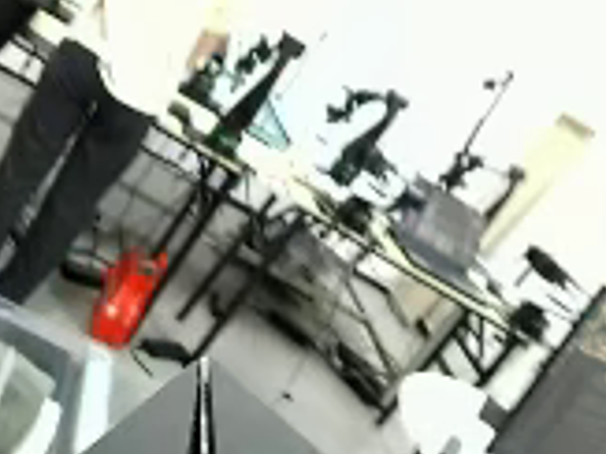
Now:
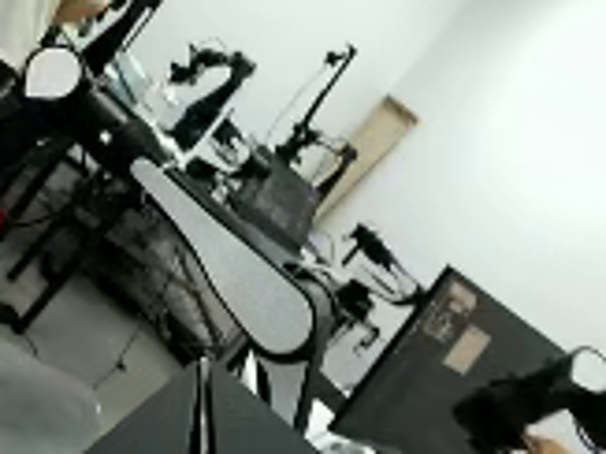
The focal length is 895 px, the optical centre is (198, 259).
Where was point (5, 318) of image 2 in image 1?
[177, 356]
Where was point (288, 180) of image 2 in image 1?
[449, 207]
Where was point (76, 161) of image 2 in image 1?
[239, 202]
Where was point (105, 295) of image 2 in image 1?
[274, 330]
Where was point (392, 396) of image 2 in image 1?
[553, 419]
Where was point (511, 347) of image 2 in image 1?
out of view
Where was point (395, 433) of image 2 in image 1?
out of view
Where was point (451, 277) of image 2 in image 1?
out of view
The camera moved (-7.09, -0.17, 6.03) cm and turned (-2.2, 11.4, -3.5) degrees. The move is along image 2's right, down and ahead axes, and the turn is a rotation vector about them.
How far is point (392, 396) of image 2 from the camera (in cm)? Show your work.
In image 1: (553, 419)
Lens distortion: small
With the camera's turn undone = (553, 419) rotated by (2.2, -11.4, 3.5) degrees = (350, 391)
Shift in x = 350 − 392 = -42 px
Pixels from centre = 350 − 198 = 152 px
Depth = (focal length × move right − pixels from centre × move ahead) ÷ shift = (895 × (-7.09) − 152 × 6.03) ÷ (-42) = (-6345.55 − 916.56) ÷ (-42) = -7262.11 ÷ (-42) = 172.9 cm
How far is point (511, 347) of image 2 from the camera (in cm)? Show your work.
In image 1: out of view, so can't triangulate
Depth ≈ 185.2 cm
